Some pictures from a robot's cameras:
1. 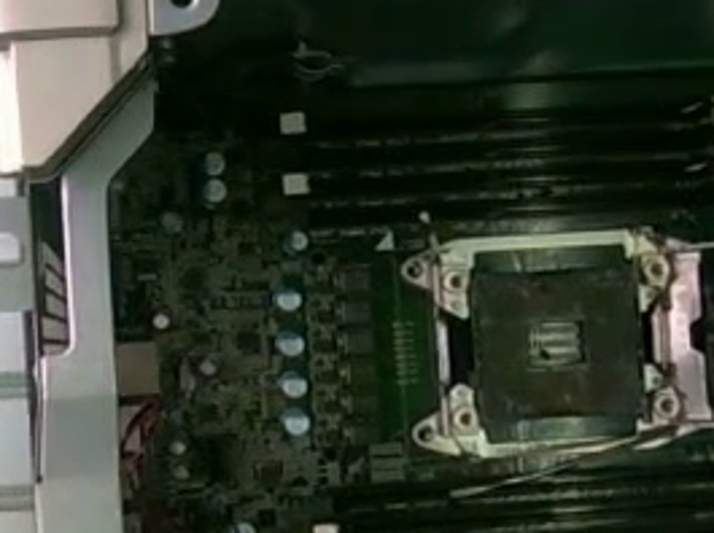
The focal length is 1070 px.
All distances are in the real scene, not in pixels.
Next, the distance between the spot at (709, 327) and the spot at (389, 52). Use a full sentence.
The segment joining the spot at (709, 327) and the spot at (389, 52) has a length of 153 mm.
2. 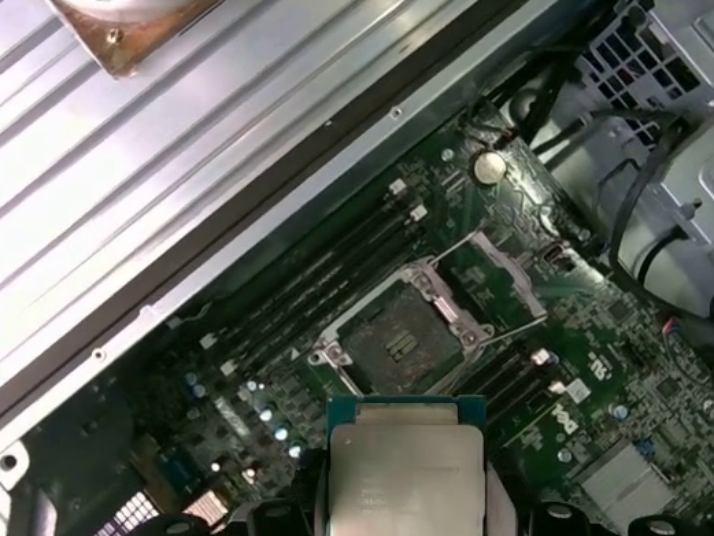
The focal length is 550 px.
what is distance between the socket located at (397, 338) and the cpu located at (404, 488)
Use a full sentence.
As the crow flies, the socket located at (397, 338) to the cpu located at (404, 488) is 193 mm.
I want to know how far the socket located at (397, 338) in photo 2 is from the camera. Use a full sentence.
The distance from the camera to the socket located at (397, 338) in photo 2 is 342 mm.
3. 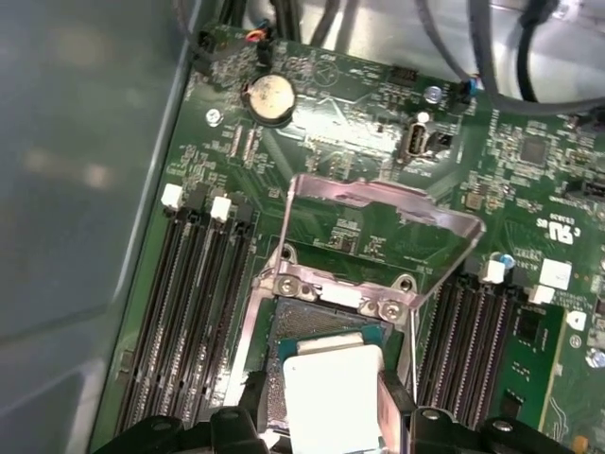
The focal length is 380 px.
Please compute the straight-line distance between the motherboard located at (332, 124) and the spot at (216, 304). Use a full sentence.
The distance separating the motherboard located at (332, 124) and the spot at (216, 304) is roughly 96 mm.
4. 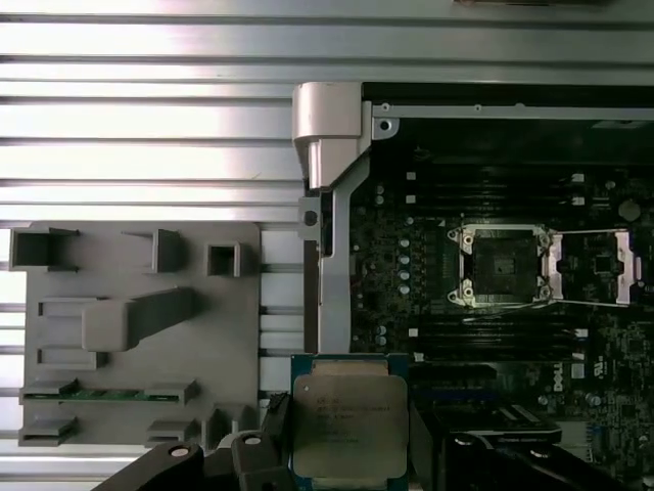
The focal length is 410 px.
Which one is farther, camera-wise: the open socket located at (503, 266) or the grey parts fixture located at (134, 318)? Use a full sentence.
Between the open socket located at (503, 266) and the grey parts fixture located at (134, 318), the greater distance from the camera belongs to the open socket.
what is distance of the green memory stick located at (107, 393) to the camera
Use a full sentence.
Along the camera's viewing axis, the green memory stick located at (107, 393) is 366 mm out.
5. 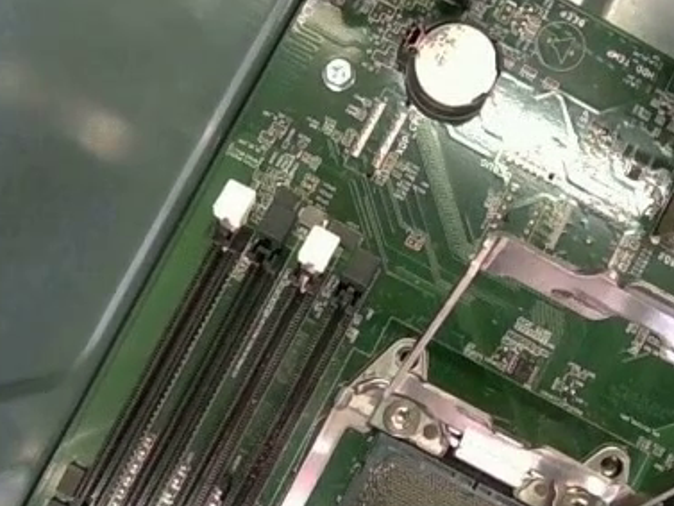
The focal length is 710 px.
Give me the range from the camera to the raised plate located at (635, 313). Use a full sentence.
From where the picture was taken, the raised plate located at (635, 313) is about 166 mm away.
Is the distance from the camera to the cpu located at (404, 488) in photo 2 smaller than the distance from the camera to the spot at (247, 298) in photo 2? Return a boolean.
True
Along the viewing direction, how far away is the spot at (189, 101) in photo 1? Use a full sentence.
The estimated depth of the spot at (189, 101) in photo 1 from the camera is 358 mm.
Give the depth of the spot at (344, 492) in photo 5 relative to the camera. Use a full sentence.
The picture puts the spot at (344, 492) in photo 5 at a depth of 165 mm.
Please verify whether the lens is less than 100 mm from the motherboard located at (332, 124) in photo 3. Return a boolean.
False
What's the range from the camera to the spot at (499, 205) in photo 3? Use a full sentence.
The distance between the camera and the spot at (499, 205) in photo 3 comes out to 171 mm.
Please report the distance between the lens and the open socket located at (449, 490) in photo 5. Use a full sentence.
The camera depth at the open socket located at (449, 490) in photo 5 is 161 mm.
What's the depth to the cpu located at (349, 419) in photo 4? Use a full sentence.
Judging by eye, the cpu located at (349, 419) in photo 4 is 150 mm from the camera.
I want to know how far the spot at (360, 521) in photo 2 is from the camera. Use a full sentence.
Seen from the camera, the spot at (360, 521) in photo 2 lies at a depth of 151 mm.
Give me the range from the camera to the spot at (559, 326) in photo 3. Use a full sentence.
The distance from the camera to the spot at (559, 326) in photo 3 is 138 mm.
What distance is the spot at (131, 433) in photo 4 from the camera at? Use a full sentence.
Along the camera's viewing axis, the spot at (131, 433) in photo 4 is 373 mm out.
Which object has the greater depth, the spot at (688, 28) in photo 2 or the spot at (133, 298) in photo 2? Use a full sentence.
Ranking the spot at (688, 28) in photo 2 and the spot at (133, 298) in photo 2 by depth, the farther comes out as the spot at (688, 28) in photo 2.
